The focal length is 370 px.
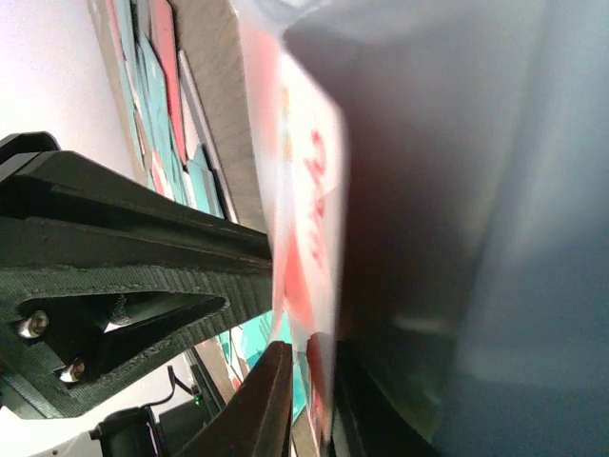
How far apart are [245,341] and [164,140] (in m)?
0.149

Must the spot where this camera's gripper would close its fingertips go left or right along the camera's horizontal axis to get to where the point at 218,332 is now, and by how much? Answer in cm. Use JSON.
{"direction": "left", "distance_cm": 2.7}

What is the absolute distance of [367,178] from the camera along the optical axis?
0.243 feet

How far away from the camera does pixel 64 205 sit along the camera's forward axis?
106 mm

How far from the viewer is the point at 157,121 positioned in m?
0.266

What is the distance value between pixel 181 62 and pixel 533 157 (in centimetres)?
16.6

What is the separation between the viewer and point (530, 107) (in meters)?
0.046

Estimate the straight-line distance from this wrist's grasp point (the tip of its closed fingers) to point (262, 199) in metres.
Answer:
0.056

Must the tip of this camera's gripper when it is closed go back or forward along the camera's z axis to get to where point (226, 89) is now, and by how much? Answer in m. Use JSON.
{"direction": "forward", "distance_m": 0.035}

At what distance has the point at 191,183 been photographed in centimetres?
21.8

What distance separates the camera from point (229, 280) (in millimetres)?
99

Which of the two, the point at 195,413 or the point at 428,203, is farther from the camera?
the point at 195,413

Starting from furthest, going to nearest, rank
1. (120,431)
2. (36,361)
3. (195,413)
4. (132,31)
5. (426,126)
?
(195,413) → (120,431) → (132,31) → (36,361) → (426,126)

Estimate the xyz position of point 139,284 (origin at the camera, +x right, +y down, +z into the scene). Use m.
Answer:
(-0.041, 0.014, 0.093)

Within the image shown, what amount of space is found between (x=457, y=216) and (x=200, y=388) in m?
0.531

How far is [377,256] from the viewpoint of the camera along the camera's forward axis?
3.15 inches

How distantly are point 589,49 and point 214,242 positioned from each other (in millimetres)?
94

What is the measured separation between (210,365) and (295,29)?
0.398 m

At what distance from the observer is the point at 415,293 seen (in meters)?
0.074

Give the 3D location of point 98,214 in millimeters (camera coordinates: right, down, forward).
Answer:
(-59, -4, 107)

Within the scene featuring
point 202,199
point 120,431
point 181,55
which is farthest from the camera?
point 120,431

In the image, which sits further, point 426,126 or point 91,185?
point 91,185

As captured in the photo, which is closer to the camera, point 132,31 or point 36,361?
point 36,361

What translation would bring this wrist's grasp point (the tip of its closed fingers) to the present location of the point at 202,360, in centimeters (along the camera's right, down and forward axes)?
(-13.4, 14.0, 39.4)

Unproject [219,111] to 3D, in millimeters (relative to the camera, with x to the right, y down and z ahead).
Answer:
(-32, -45, 144)

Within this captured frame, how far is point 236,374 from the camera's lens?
0.271 meters

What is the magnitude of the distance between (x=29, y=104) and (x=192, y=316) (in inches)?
27.80
